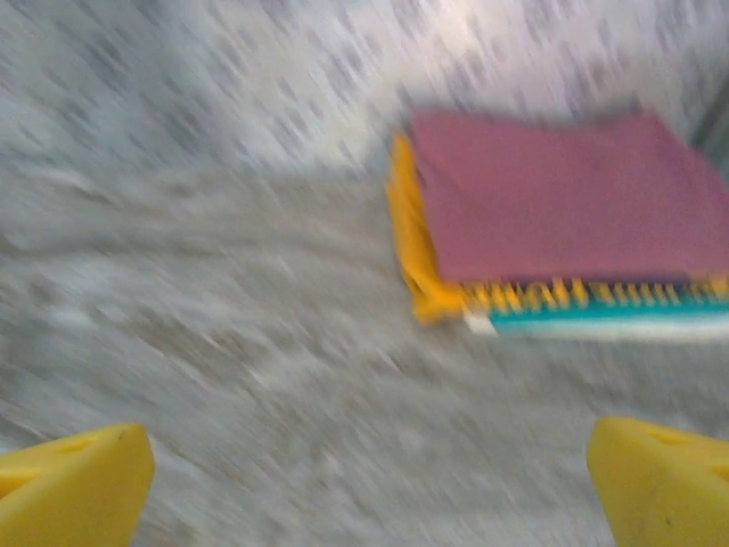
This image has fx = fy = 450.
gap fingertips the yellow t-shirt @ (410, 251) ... 26.1 centimeters
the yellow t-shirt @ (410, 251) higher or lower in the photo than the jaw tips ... higher
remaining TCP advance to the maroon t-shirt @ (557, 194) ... 27.2 centimeters
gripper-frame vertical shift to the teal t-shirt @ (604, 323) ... 9.9 centimeters down
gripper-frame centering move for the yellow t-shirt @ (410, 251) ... 3.5 centimeters to the right and 6.0 centimeters down
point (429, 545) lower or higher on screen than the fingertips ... lower
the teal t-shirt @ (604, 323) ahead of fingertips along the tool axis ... 20.8 centimeters
